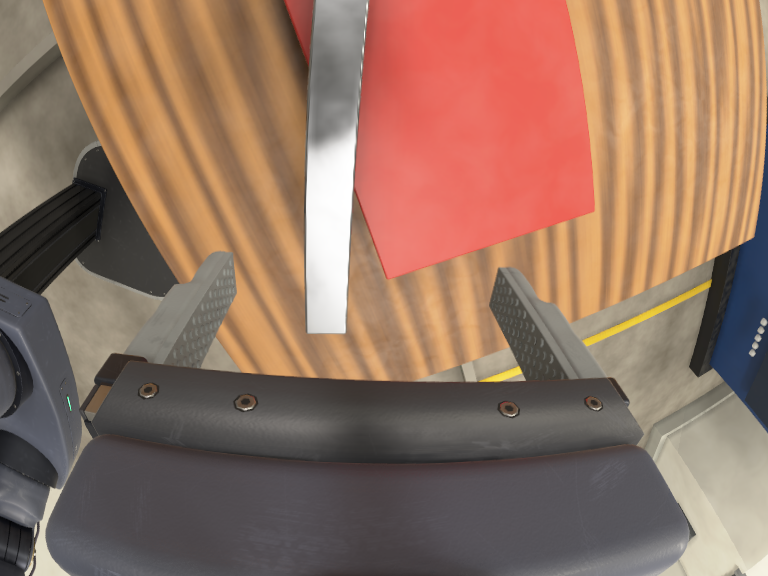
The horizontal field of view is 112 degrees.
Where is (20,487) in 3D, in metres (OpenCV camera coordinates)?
(-0.630, 0.346, 0.411)

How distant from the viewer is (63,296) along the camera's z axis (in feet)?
4.44

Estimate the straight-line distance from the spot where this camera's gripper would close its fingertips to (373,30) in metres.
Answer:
0.20

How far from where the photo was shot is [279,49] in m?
0.34

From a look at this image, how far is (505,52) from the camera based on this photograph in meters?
0.26

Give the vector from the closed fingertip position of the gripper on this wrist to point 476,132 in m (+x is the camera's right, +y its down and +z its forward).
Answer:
(0.083, -0.123, 0.134)

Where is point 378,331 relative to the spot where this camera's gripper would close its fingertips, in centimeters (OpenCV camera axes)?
(0.0, 6.4, 38.1)

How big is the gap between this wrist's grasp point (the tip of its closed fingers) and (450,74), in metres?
0.20

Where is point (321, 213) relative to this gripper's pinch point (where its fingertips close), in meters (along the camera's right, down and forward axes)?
(-0.038, -0.051, 0.119)

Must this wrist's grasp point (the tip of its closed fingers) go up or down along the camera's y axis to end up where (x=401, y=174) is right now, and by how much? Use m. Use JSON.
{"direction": "up", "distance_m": 0.088}

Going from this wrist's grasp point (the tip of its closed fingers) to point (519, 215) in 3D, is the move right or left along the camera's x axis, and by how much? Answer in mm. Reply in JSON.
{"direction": "right", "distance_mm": 132}

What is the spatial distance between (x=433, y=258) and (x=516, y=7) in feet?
0.76

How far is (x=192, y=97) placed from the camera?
352 millimetres

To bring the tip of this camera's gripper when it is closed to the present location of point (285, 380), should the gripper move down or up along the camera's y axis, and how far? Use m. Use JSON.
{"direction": "down", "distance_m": 0.022}

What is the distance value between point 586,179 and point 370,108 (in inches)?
8.31

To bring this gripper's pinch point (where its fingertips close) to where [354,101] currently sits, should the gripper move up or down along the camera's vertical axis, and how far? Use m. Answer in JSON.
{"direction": "up", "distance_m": 0.121}

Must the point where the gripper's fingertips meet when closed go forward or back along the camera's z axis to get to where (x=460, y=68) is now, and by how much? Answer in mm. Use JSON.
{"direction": "forward", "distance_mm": 105}

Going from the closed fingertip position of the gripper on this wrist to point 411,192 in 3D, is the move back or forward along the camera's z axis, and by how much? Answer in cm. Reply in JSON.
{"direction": "forward", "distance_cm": 15.6}

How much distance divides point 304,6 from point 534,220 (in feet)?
0.88

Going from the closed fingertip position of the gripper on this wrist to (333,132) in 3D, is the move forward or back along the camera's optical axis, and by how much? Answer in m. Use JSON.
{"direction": "forward", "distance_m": 0.089}
